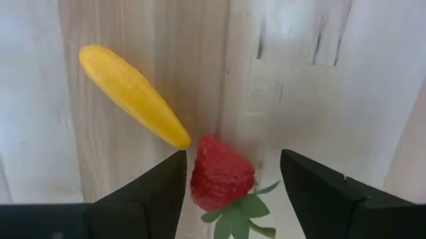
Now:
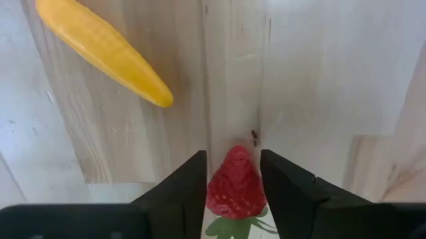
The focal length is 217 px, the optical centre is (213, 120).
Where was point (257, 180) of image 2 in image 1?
moved
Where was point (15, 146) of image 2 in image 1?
[21, 166]
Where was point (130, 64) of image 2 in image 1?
[155, 111]
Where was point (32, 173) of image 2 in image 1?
[31, 194]
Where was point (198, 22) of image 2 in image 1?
[219, 80]
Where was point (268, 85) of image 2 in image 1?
[272, 140]
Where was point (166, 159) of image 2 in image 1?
hidden
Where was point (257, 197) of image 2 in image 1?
moved
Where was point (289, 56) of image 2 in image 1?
[293, 118]
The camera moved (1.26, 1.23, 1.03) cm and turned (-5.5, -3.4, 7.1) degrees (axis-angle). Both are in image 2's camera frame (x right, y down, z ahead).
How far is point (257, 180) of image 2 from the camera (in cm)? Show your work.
In image 1: it moved, so can't triangulate
Estimated depth ≈ 10.4 cm
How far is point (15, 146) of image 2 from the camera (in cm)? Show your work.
In image 1: (21, 166)
Lens distortion: small
Corrected for the turn = (21, 166) rotated by (5.5, 3.4, -7.1) degrees = (52, 164)
Shift in x = 52 − 15 = 37 px
Pixels from centre = 52 − 213 = -161 px
Depth = (focal length × move right − pixels from centre × move ahead) ÷ shift = (217 × 1.26 − (-161) × 1.03) ÷ 37 = (273.42 − (-165.83)) ÷ 37 = 439.25 ÷ 37 = 11.9 cm
